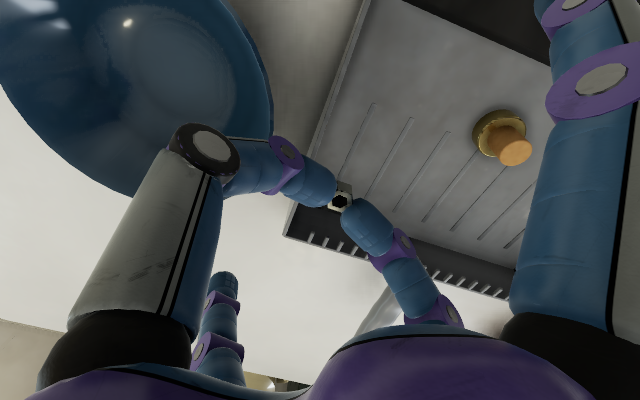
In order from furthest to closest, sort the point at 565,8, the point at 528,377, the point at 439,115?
the point at 439,115, the point at 565,8, the point at 528,377

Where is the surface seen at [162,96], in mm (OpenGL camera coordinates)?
(-114, 75, -213)

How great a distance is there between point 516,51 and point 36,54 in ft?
0.918

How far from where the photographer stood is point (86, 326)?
0.163 feet

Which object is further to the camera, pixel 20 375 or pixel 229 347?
pixel 20 375

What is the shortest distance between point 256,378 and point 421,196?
561 mm

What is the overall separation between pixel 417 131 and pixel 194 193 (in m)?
0.184

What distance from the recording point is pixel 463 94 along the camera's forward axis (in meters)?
0.200

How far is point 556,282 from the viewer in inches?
1.96

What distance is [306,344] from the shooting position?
1.447ft

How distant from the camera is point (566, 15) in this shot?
3.43 inches

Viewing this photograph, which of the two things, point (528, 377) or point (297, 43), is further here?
point (297, 43)

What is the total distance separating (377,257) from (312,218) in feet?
0.348

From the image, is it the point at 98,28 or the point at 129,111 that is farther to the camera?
the point at 129,111

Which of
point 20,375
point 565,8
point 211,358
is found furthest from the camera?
point 20,375

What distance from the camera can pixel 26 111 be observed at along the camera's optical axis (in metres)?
0.167

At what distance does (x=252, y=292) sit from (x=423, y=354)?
1.196 ft

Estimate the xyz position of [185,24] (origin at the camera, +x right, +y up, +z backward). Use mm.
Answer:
(-84, 110, -183)

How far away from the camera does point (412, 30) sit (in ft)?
0.586

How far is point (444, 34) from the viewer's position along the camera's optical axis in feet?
0.586

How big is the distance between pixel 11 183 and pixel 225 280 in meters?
0.251

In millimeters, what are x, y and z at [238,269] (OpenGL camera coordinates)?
(-95, -81, -341)

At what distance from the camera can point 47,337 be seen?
93.24 inches
